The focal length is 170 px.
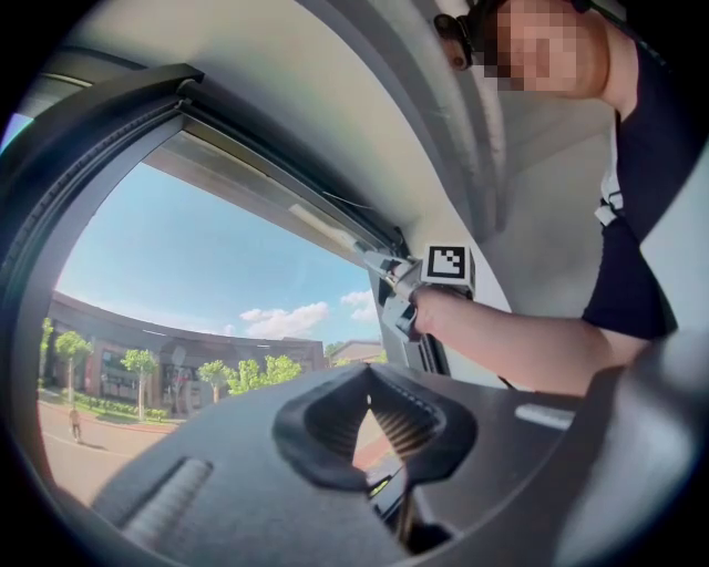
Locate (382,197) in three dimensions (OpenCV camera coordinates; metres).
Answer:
(0.078, -0.315, 0.565)

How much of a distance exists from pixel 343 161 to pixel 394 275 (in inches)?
15.53

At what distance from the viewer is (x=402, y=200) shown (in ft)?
1.936

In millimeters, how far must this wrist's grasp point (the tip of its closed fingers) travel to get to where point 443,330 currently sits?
155

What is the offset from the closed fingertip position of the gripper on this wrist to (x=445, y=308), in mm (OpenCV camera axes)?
(111, -19, 109)

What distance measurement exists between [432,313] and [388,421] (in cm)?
17.3

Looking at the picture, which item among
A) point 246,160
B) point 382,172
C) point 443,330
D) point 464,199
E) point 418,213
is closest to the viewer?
point 443,330

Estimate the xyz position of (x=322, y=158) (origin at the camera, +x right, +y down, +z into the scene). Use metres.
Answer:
(-0.110, -0.360, 0.407)

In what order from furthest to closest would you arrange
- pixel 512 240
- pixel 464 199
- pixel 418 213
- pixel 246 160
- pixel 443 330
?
pixel 512 240 → pixel 464 199 → pixel 418 213 → pixel 246 160 → pixel 443 330

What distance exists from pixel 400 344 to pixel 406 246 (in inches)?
15.81

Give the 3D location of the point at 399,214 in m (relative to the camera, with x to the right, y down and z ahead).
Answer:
(0.157, -0.289, 0.650)

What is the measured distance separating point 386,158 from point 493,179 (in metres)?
0.761

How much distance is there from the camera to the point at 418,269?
9.55 inches

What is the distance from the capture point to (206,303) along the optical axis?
9.98 inches

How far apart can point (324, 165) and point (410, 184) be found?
0.299m

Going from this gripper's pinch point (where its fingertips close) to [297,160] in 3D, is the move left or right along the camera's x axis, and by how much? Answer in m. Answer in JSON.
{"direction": "left", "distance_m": 0.151}

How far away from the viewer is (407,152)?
416mm

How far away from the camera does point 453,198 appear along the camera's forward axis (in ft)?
2.736

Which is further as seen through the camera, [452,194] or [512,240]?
[512,240]

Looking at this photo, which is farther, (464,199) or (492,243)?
(492,243)

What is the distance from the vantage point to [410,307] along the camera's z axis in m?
0.247

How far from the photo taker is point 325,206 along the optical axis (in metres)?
0.428

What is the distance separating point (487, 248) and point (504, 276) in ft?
0.925

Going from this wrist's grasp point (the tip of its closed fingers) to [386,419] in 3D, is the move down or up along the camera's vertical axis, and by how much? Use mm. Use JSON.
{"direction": "down", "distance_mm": 32}

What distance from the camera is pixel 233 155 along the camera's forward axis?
0.866 feet

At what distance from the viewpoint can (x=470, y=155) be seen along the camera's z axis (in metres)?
0.583
